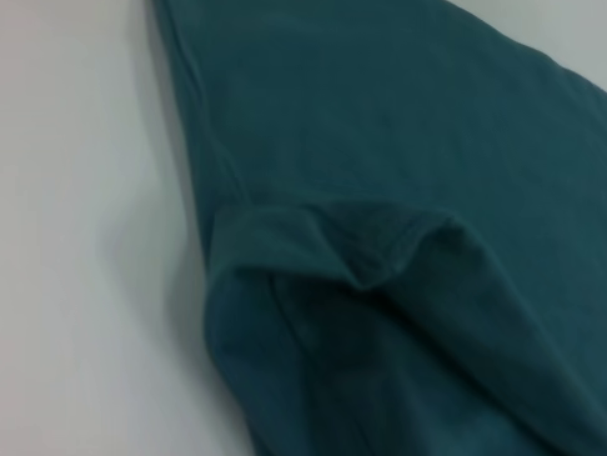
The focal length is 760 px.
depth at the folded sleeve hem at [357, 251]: 24.3 cm
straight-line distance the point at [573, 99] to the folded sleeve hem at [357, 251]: 37.5 cm
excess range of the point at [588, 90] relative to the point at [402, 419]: 33.3 cm
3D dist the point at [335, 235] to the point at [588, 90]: 41.0 cm
